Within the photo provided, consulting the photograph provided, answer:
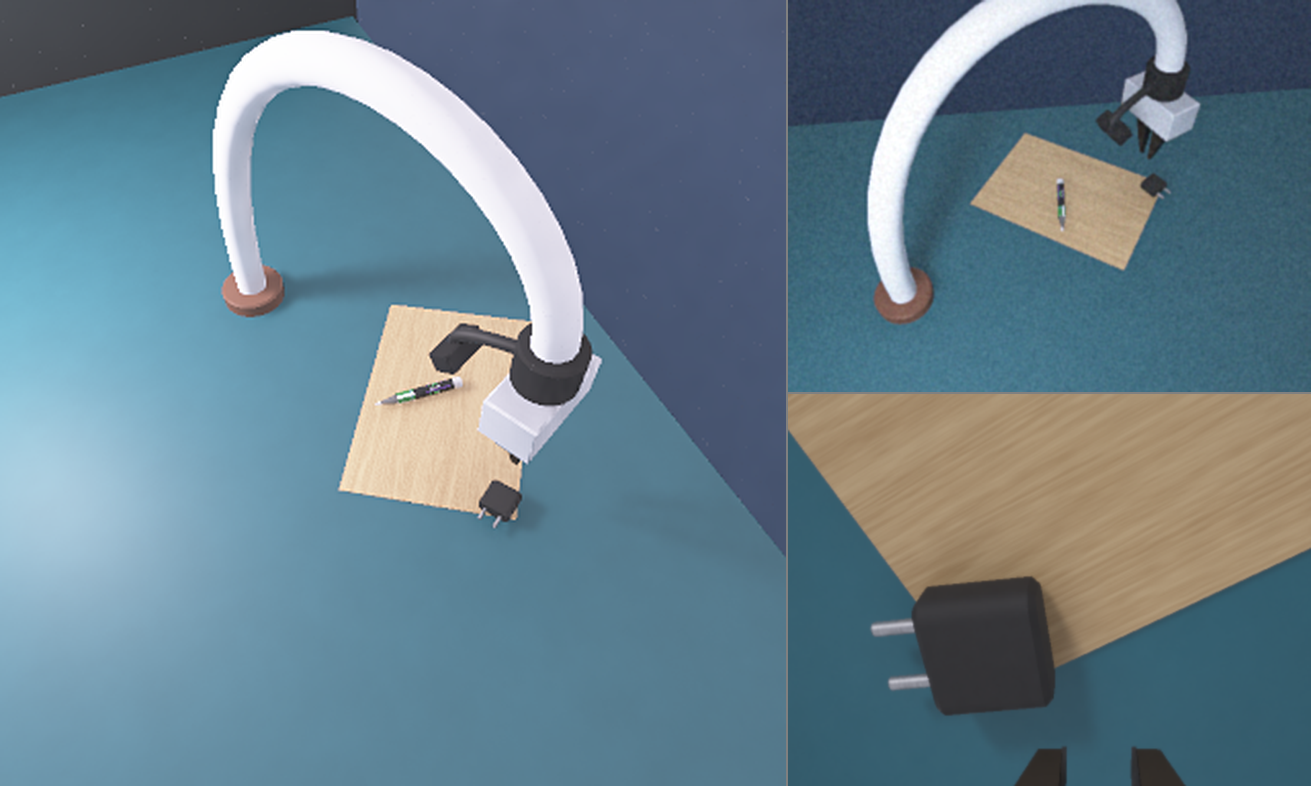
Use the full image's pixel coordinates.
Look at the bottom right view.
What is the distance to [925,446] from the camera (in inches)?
6.72

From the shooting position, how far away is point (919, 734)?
212 mm

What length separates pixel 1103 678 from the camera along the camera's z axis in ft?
0.649

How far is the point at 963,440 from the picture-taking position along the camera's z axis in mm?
169

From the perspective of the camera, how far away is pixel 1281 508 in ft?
0.556

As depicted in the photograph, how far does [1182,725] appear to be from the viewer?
203 millimetres

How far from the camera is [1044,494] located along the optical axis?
0.173 metres

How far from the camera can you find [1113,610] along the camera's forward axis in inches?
7.32

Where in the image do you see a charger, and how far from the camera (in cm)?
(979,646), 17.1 cm
